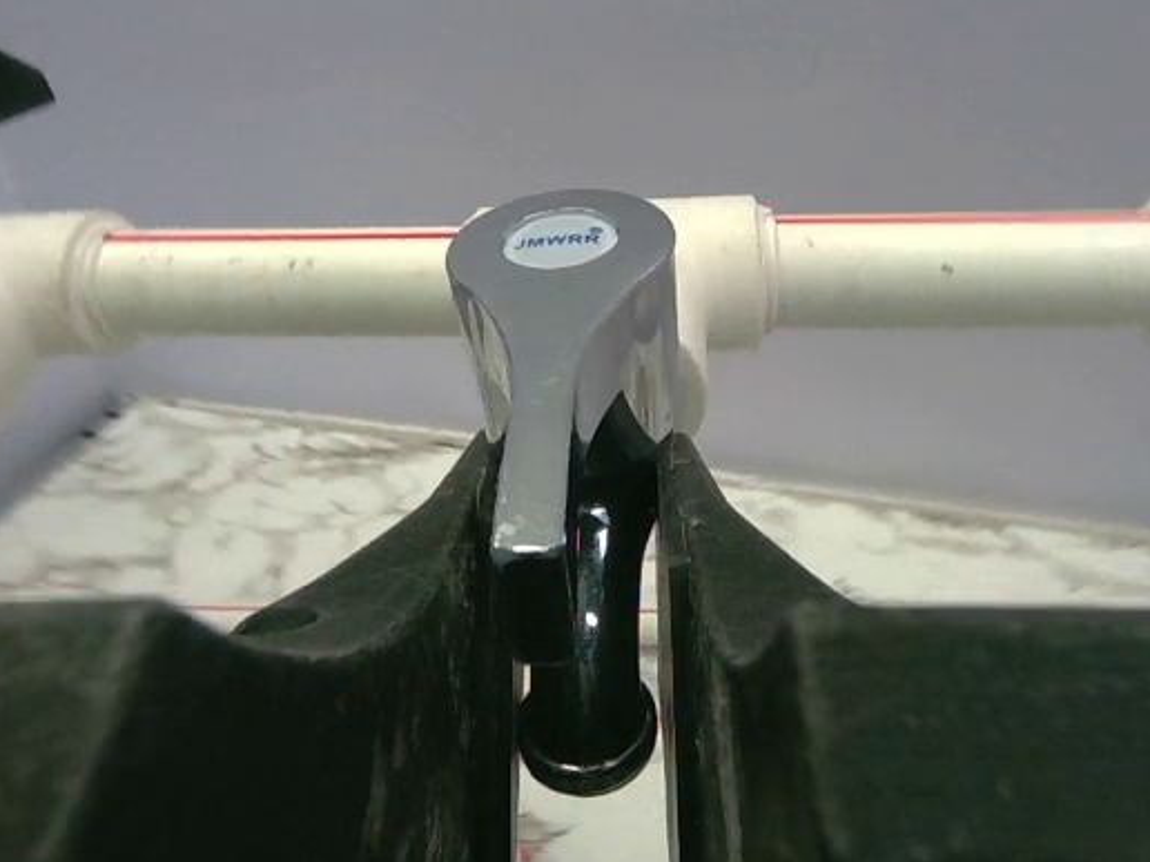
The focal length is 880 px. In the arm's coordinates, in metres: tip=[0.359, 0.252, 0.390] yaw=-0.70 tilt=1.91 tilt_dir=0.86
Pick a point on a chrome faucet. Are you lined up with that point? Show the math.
Chrome faucet: at (562, 275)
Going straight down, the gripper lands at: (592, 457)
Offset right in the image ≈ -0.003 m
Offset up in the image ≈ 0.009 m
Image right, in the arm's axes = (cos(yaw), sin(yaw)) = (cos(-0.70), sin(-0.70)) = (0.765, -0.644)
Image up, in the arm's axes = (-sin(yaw), cos(yaw)) = (0.644, 0.765)
Move = offset right × image right + offset up × image up = -0.003 × (0.765, -0.644) + 0.009 × (0.644, 0.765) = (0.004, 0.009) m
Goal = tip + move = (0.359, 0.252) + (0.004, 0.009) = (0.363, 0.261) m
Length of the move = √(0.004² + 0.009²) = 0.010 m
Lined up (within 0.02 m)? 0.010 < 0.02, so yes
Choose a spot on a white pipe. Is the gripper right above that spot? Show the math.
White pipe: at (943, 270)
Going straight down, the gripper lands at: (592, 457)
Offset right in the image ≈ 0.067 m
Offset up in the image ≈ 0.030 m
Image right, in the arm's axes = (cos(yaw), sin(yaw)) = (cos(-0.70), sin(-0.70)) = (0.765, -0.644)
Image up, in the arm's axes = (-sin(yaw), cos(yaw)) = (0.644, 0.765)
Move = offset right × image right + offset up × image up = 0.067 × (0.765, -0.644) + 0.030 × (0.644, 0.765) = (0.071, -0.020) m
Goal = tip + move = (0.359, 0.252) + (0.071, -0.020) = (0.430, 0.232) m
Length of the move = √(0.071² + (-0.020)²) = 0.074 m
Lined up (within 0.02 m)? 0.074 ≥ 0.02, so no
